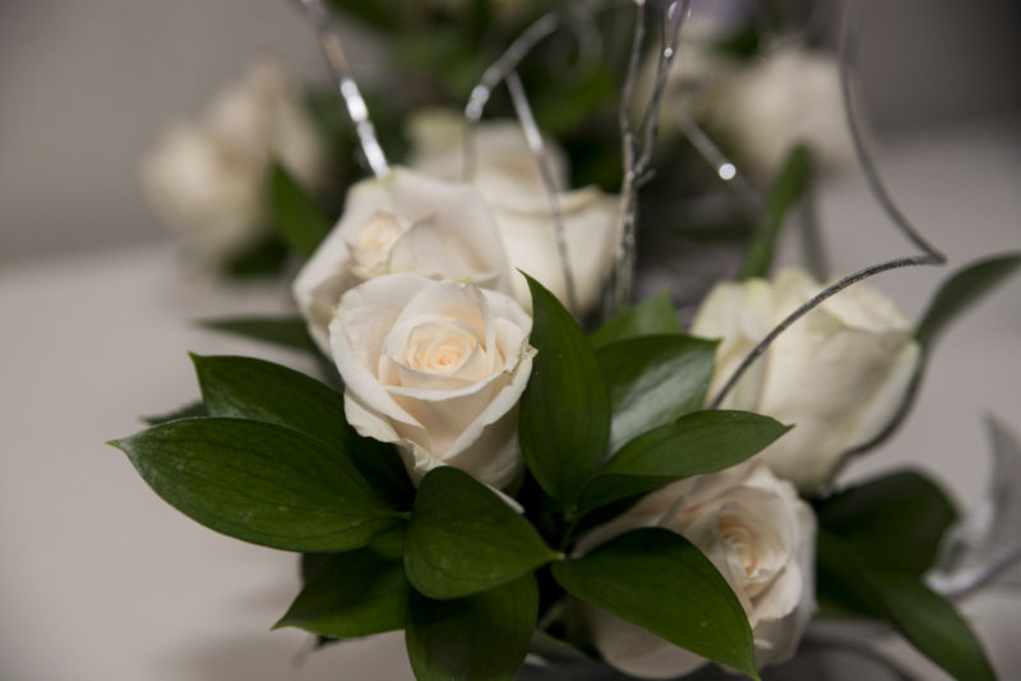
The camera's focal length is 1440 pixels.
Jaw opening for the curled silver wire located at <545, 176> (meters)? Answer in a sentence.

The curled silver wire located at <545, 176> has a width of 0.003 meters.

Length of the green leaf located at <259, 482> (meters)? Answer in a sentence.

Based on the photo, the length of the green leaf located at <259, 482> is estimated at 0.075 meters.

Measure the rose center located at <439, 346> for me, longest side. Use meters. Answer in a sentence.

The longest measurement of the rose center located at <439, 346> is around 0.020 meters.

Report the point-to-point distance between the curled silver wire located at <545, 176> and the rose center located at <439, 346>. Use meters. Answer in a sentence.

The Euclidean distance from the curled silver wire located at <545, 176> to the rose center located at <439, 346> measures 0.100 meters.

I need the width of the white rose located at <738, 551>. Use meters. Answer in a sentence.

Edge to edge, the white rose located at <738, 551> spans 0.058 meters.

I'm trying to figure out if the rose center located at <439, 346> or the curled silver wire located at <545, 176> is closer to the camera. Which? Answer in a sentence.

Of the two, the rose center located at <439, 346> and the curled silver wire located at <545, 176>, the one nearest the camera is the rose center.

